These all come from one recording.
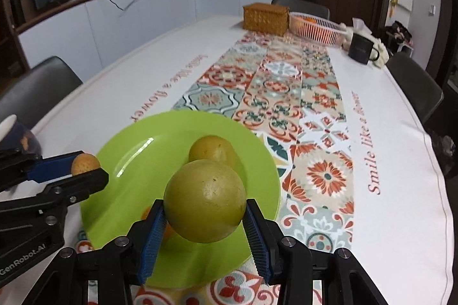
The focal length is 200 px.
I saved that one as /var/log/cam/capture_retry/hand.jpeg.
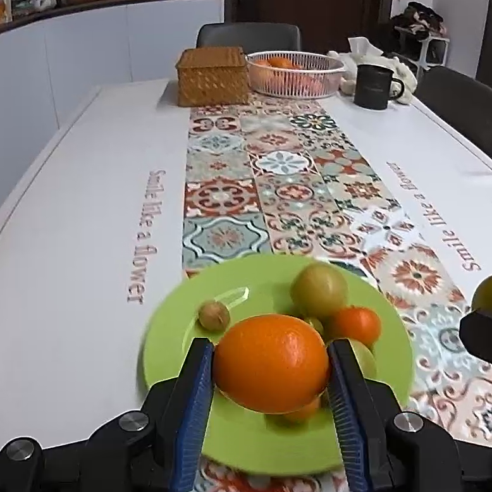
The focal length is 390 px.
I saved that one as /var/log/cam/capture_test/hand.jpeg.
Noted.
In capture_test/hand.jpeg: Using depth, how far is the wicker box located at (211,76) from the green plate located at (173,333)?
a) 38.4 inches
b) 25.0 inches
b
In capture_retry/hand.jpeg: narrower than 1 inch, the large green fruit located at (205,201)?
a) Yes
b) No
b
